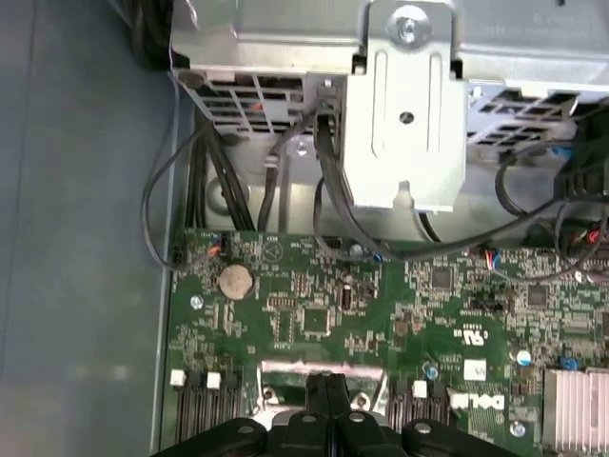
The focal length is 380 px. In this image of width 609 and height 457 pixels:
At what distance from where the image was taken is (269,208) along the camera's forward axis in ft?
0.798

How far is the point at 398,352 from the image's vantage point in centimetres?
22.4

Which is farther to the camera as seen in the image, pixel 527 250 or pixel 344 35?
pixel 527 250

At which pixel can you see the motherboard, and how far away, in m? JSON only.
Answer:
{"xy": [314, 315], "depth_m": 0.226}

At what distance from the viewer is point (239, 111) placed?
20.3 cm

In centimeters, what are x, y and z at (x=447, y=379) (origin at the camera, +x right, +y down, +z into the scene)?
(8.6, 8.7, 22.3)

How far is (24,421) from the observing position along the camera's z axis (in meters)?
0.116

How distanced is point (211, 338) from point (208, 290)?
2.8 centimetres

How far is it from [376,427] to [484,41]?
0.487 ft

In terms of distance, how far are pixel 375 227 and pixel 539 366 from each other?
0.127m

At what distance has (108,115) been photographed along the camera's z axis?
15.7 cm

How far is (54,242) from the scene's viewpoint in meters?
0.127

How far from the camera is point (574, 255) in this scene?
0.718 ft

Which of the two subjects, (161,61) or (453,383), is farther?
(453,383)

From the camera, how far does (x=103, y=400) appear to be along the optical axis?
16.1 centimetres

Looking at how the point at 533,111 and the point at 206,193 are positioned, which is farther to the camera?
the point at 206,193

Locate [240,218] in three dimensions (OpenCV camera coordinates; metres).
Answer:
(-0.039, -0.009, 0.239)

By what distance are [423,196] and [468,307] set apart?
11.0 centimetres
